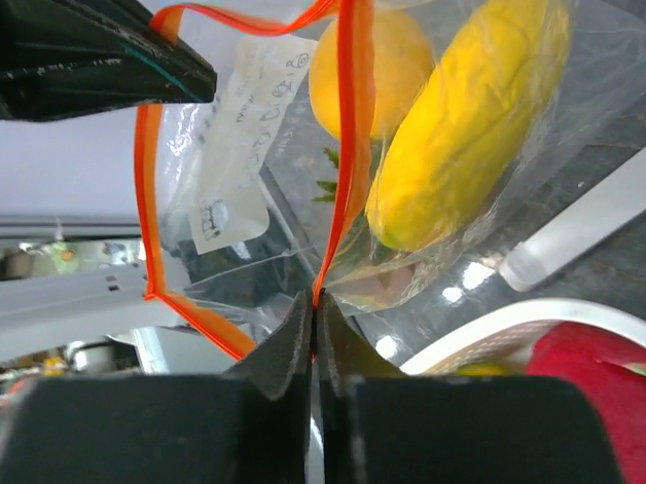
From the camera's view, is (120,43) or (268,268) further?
(268,268)

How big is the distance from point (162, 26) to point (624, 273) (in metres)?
0.305

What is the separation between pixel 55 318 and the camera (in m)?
0.315

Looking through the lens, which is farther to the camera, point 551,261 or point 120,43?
point 551,261

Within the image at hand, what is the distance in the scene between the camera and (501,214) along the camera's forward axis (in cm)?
32.2

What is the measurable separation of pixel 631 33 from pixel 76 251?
0.833 m

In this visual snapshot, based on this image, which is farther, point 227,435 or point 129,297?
point 129,297

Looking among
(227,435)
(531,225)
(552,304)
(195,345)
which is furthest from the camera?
(195,345)

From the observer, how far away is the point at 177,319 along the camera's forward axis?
394 millimetres

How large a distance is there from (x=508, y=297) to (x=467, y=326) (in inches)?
3.48

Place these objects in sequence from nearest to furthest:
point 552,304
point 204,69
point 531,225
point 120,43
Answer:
point 120,43 → point 204,69 → point 552,304 → point 531,225

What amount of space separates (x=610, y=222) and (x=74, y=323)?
1.321 ft

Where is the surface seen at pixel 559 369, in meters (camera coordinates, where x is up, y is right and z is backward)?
(-0.072, 0.133, -0.224)

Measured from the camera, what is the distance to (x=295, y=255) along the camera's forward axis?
1.650ft

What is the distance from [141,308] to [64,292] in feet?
0.204

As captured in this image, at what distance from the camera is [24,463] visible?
29 millimetres

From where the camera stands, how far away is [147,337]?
0.859 m

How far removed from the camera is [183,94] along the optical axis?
175mm

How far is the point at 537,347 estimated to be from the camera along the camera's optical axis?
0.256 metres

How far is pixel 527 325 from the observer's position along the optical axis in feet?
0.782

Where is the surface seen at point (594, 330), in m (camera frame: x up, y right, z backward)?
(-0.050, 0.155, -0.227)

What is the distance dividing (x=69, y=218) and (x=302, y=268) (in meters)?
0.443

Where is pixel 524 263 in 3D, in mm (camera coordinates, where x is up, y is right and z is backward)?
(-16, 145, -290)
